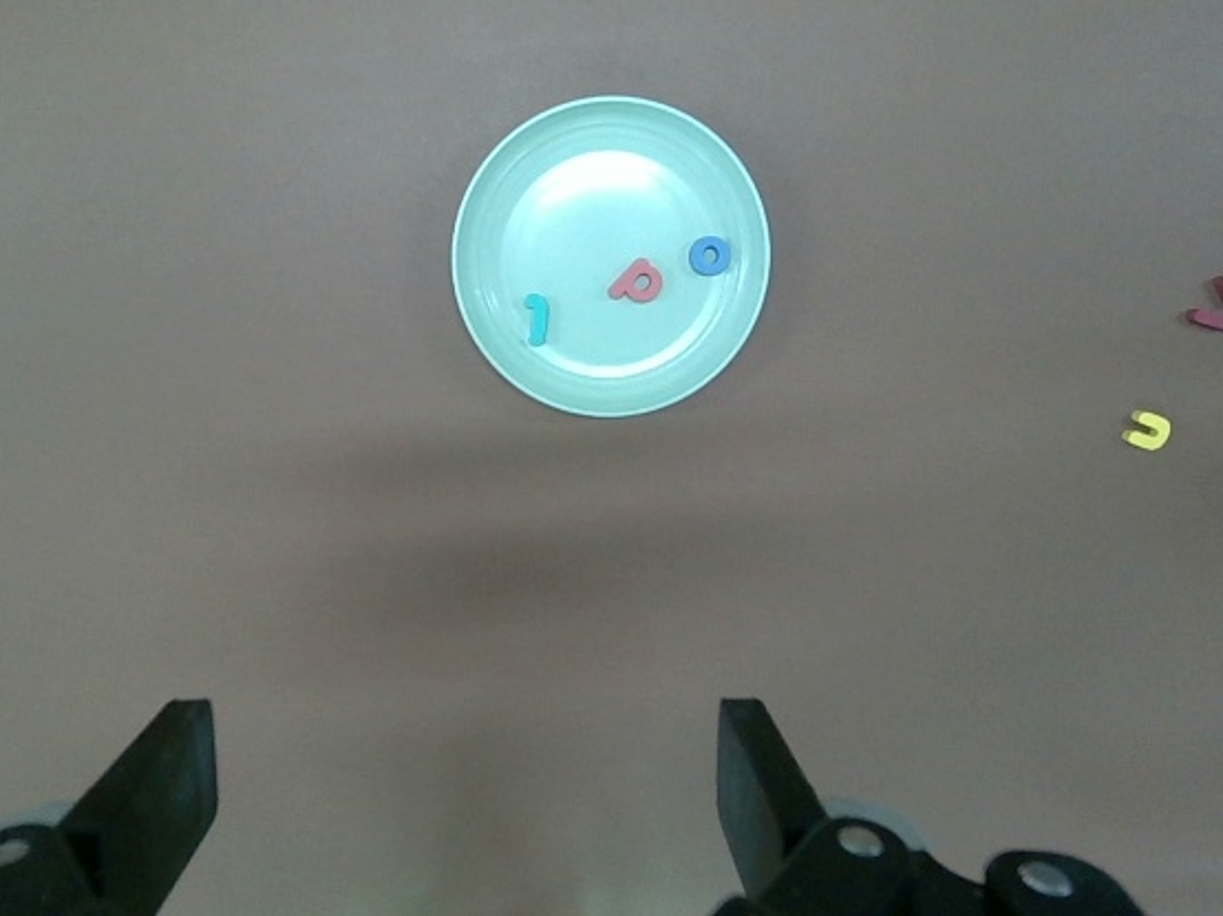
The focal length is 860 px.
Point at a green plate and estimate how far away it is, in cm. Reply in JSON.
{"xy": [583, 177], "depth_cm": 54.0}
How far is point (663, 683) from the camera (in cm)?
61.0
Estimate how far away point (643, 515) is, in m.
0.59
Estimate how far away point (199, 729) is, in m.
0.14
